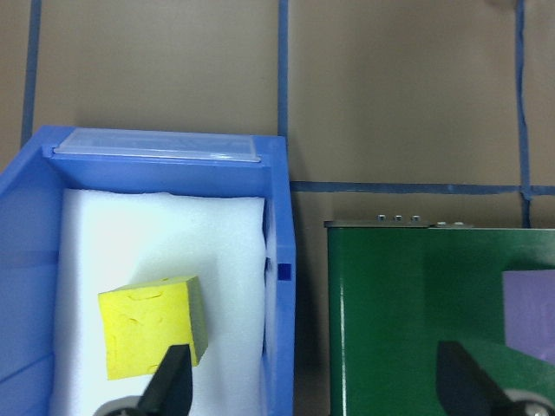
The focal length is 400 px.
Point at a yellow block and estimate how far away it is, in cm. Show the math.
Pixel: (149, 316)
Edge pixels: (104, 333), (203, 320)
Size in pixels = √((203 - 104)² + (333 - 320)²) = 100 px
Actual size ≈ 7.1 cm
Distance from the camera = focal length · actual size / size in pixels = 400 · 7.1 / 100 = 28.4 cm
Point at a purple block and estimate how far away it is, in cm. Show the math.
Pixel: (529, 290)
Edge pixels: (528, 270), (528, 354)
Size in pixels = 354 - 270 = 84 px
Actual size ≈ 6.2 cm
Distance from the camera = focal length · actual size / size in pixels = 400 · 6.2 / 84 = 29.5 cm
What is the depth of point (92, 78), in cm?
38.1
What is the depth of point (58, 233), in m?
0.33
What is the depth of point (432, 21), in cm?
40.6
